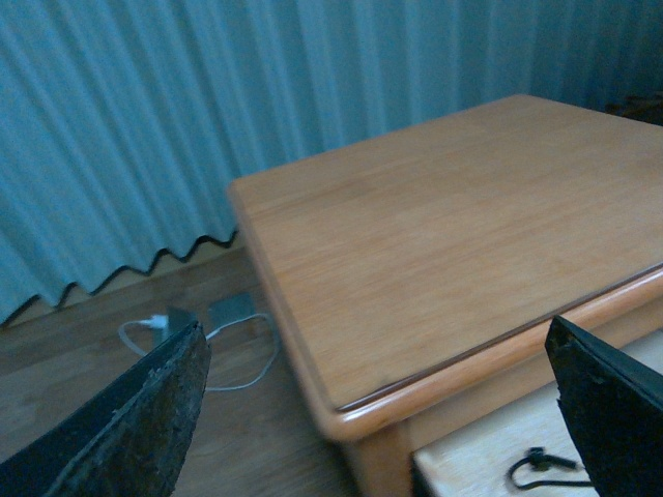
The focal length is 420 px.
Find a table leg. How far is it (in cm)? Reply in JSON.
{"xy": [378, 458], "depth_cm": 29.8}
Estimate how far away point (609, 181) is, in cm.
40.6
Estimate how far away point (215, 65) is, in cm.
118.8
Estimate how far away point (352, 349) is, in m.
0.292
